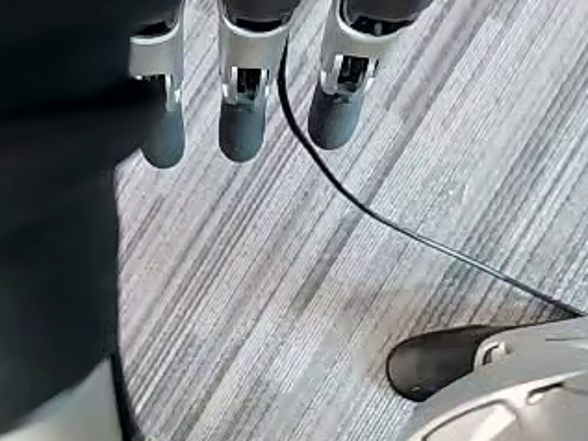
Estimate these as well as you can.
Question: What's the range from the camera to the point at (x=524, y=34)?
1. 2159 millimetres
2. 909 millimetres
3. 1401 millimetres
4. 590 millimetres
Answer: 4

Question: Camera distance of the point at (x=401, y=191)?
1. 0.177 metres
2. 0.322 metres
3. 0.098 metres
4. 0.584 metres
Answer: 4

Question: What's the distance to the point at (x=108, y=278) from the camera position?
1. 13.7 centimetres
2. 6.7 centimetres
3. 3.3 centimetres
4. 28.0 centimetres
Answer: 2

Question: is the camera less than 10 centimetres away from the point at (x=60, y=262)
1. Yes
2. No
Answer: 1

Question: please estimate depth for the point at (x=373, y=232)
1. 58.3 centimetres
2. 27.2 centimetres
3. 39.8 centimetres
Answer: 1

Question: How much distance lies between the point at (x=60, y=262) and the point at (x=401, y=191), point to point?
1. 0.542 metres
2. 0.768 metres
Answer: 1

